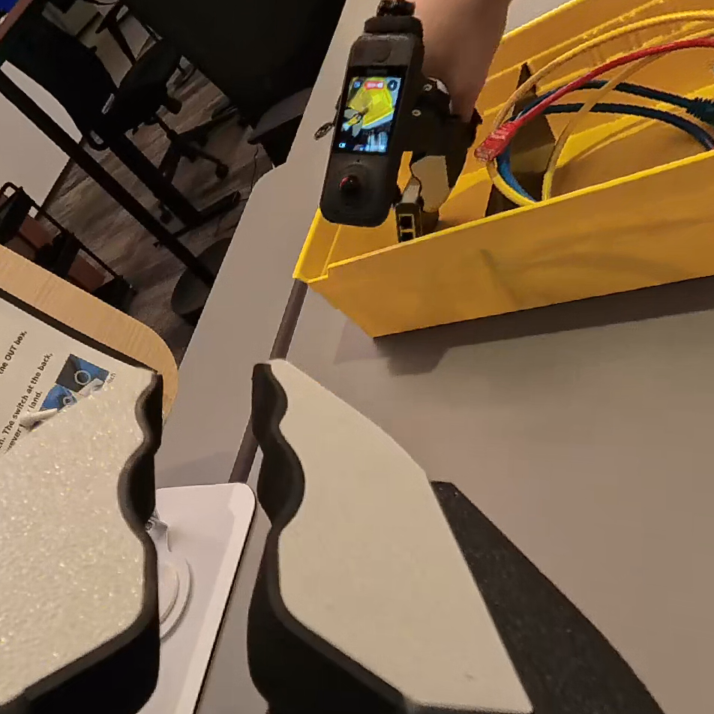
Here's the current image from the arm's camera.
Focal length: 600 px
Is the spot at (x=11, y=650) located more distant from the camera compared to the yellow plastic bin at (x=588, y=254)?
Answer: no
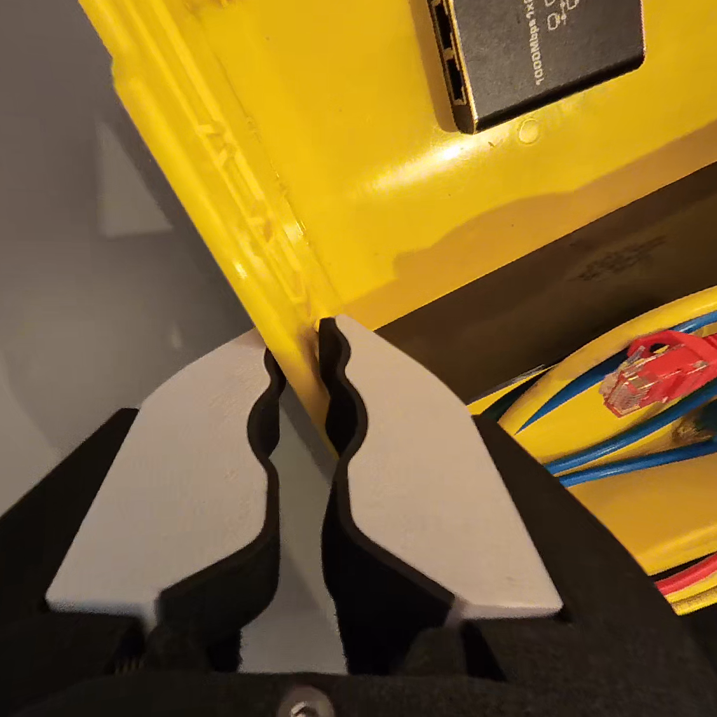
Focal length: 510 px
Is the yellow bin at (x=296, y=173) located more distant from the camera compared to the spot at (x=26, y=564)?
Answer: yes
